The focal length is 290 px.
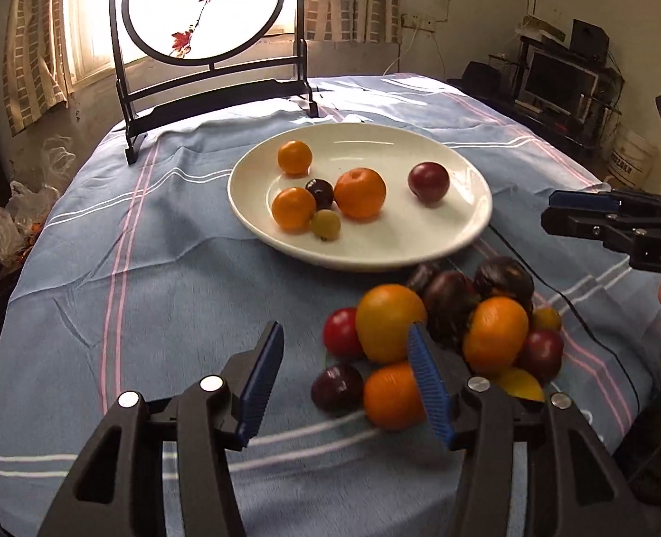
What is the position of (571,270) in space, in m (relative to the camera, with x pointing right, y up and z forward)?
(0.230, -0.005, 0.211)

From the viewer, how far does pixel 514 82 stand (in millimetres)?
1171

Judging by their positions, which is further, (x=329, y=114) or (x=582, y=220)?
(x=329, y=114)

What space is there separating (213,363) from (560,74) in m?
1.794

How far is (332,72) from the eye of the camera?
3.527 ft

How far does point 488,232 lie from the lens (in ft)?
0.840

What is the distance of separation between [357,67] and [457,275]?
4.213 feet

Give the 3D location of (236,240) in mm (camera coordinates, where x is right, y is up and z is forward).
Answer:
(-80, 24, 239)

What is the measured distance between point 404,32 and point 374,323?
1.448 m

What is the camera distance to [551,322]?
16.1cm

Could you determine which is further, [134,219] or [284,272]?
[134,219]

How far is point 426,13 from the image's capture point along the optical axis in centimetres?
94.3

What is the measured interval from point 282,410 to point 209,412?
0.321ft

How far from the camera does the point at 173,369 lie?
16.6 centimetres

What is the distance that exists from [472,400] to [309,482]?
0.347 ft

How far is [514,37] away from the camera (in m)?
1.025

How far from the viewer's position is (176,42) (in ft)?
1.092

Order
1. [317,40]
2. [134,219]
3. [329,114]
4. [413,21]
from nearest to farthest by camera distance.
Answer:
[134,219] < [329,114] < [317,40] < [413,21]

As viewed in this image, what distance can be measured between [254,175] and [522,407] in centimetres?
29.3

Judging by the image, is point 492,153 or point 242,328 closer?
point 242,328

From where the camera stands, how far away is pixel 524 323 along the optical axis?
12.8 centimetres

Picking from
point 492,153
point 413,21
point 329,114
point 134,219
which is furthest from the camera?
point 413,21

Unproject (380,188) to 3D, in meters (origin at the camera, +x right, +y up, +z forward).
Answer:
(0.042, 0.067, 0.238)
